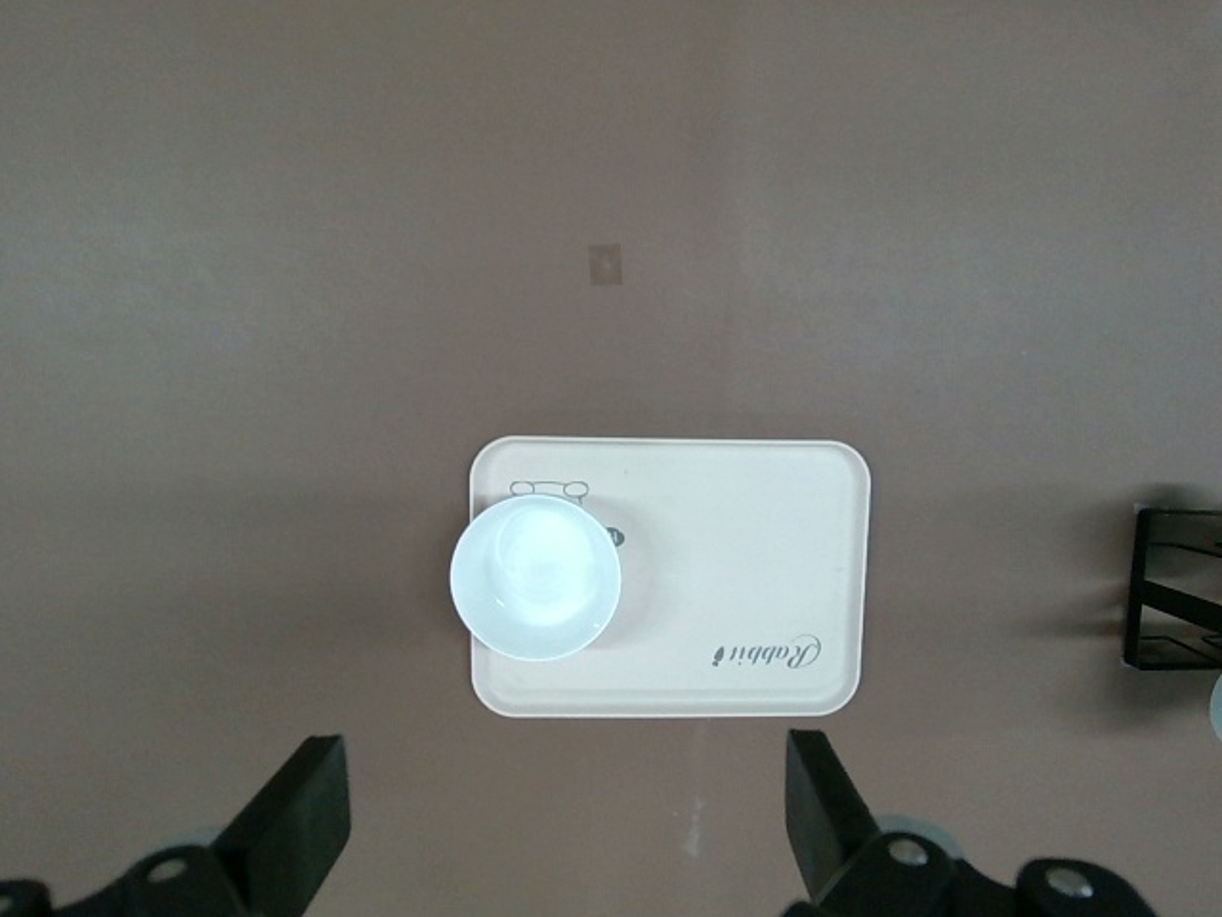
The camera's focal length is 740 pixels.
width of the white bowl at <537, 562> in scene (centimetres) = 12
distance between the white bowl at <537, 562> and the tray at <739, 533> (centimetres) = 16
